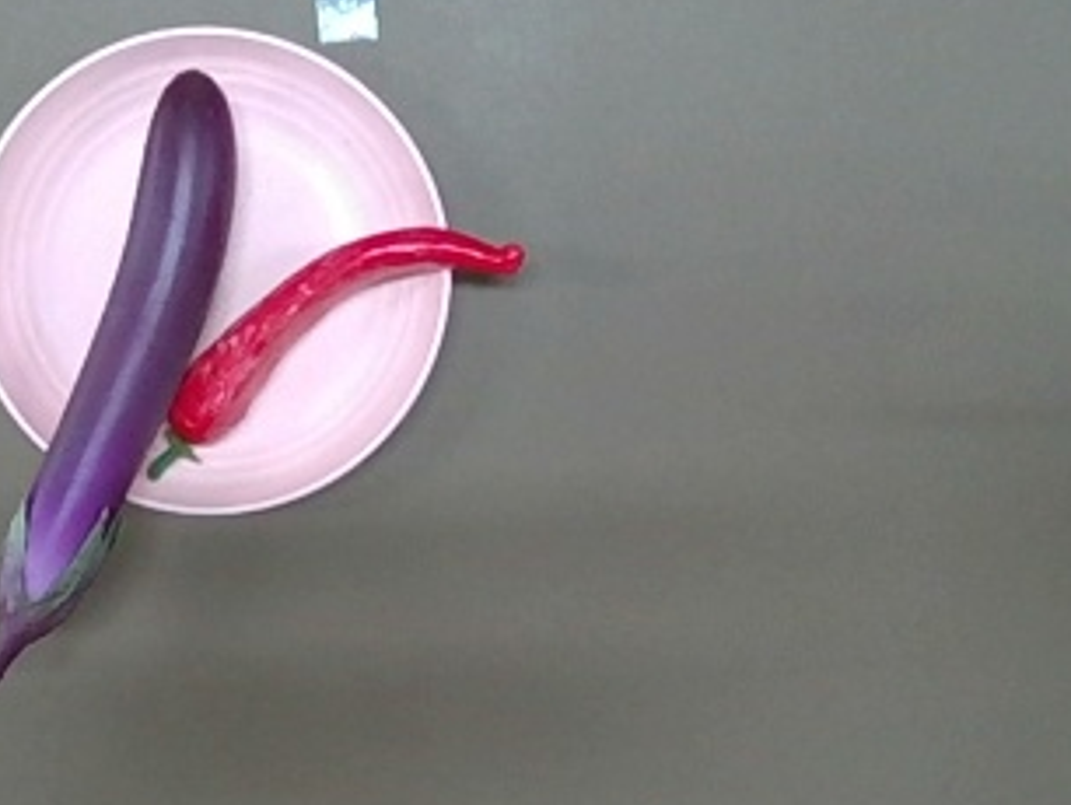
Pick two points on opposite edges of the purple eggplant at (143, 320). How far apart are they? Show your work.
True size ≈ 22.6 cm
Opposite edges: (32, 643), (222, 93)
Size in pixels = √((222 - 32)² + (643 - 93)²) = 582 px
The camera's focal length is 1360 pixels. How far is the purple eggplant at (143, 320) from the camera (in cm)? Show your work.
Depth = focal length · true size / size in pixels = 1360 · 22.6 / 582 = 52.8 cm
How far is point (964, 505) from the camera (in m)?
0.58
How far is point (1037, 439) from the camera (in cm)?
57.4
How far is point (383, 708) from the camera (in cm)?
58.9
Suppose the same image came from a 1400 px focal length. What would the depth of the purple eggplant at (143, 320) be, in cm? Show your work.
Depth = focal length · true size / size in pixels = 1400 · 22.6 / 582 = 54.4 cm
